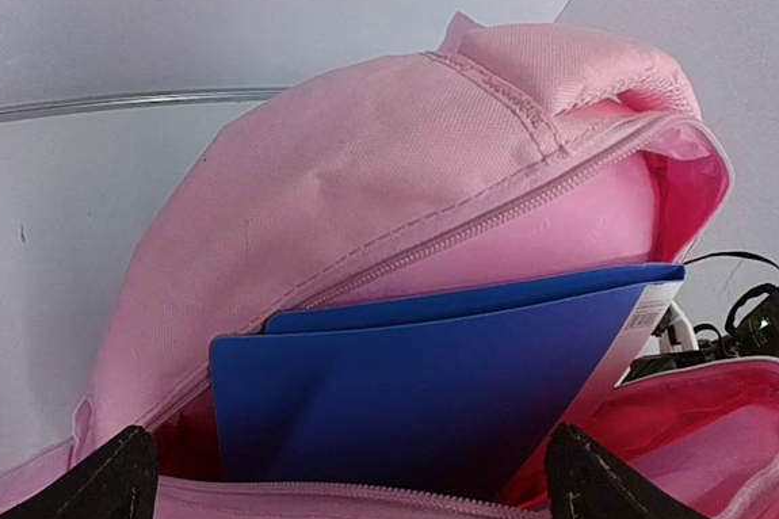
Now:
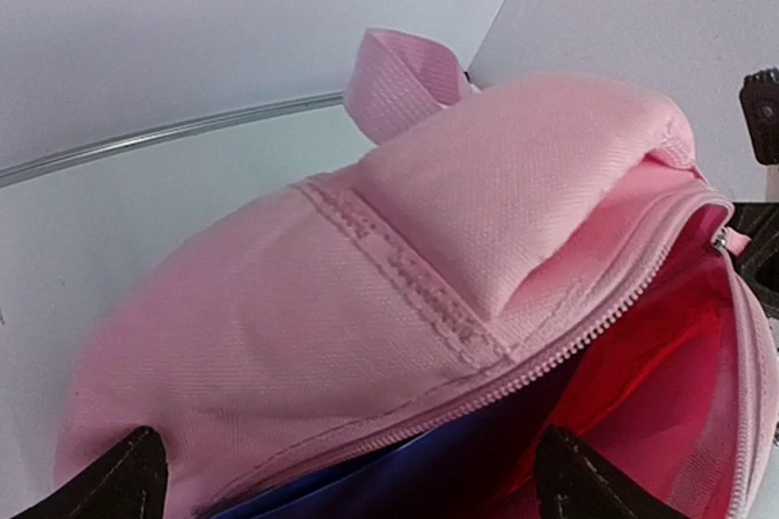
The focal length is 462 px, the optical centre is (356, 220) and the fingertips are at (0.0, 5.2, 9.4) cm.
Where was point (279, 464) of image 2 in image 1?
[347, 267]
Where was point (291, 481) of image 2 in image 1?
[347, 305]
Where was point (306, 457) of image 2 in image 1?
[375, 261]
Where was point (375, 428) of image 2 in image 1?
[447, 226]
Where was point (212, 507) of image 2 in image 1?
[271, 314]
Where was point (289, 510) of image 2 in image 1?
[341, 338]
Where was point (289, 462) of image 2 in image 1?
[356, 267]
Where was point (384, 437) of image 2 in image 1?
[449, 238]
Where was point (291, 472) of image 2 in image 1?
[355, 280]
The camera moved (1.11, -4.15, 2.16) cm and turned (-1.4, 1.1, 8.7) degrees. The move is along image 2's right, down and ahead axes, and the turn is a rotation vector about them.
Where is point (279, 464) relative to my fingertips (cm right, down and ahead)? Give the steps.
Same point in image 1: (347, 267)
Lens distortion: too large to triangulate
Depth by eye ~ 8.1 cm
Right of the camera ~ -1.5 cm
Down from the camera ~ 4.8 cm
Offset = (right, down, depth) - fingertips = (-1.5, 4.8, 8.1) - (0.0, 5.2, 9.4) = (-1.5, -0.4, -1.3) cm
Between the fingers? yes
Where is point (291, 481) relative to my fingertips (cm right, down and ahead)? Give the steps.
Same point in image 1: (347, 305)
Lens distortion: too large to triangulate
Depth by eye ~ 8.7 cm
Right of the camera ~ -1.4 cm
Down from the camera ~ 5.6 cm
Offset = (right, down, depth) - fingertips = (-1.4, 5.6, 8.7) - (0.0, 5.2, 9.4) = (-1.4, 0.4, -0.7) cm
Between the fingers? yes
